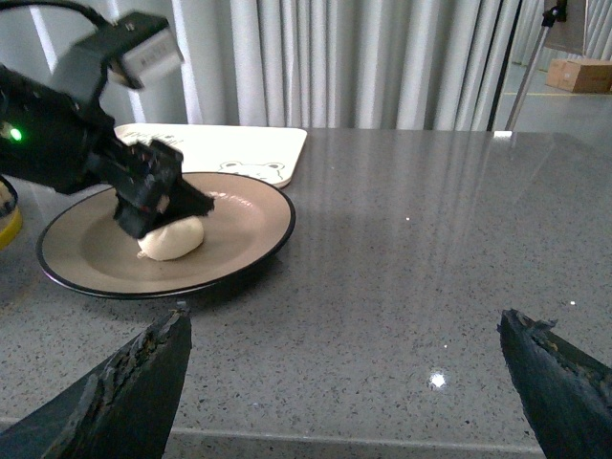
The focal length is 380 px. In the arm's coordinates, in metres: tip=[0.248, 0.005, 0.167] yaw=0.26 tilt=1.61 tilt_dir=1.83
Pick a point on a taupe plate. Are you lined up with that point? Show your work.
Taupe plate: at (86, 253)
Going straight down, the gripper lands: below the image
Gap right in the image ~ -0.200 m
Gap up in the image ~ 0.203 m
Image right, in the arm's axes = (cos(yaw), sin(yaw)) = (cos(0.26), sin(0.26)) = (0.966, 0.257)
Image up, in the arm's axes = (-sin(yaw), cos(yaw)) = (-0.257, 0.966)
Move = gap right * image right + gap up * image up = -0.200 * (0.966, 0.257) + 0.203 * (-0.257, 0.966) = (-0.245, 0.145) m
Target = tip + move = (0.248, 0.005) + (-0.245, 0.145) = (0.003, 0.150) m
Distance to move = sqrt((-0.245)**2 + 0.145**2) = 0.285 m
Lined up (within 0.02 m)? 0.285 >= 0.02, so no
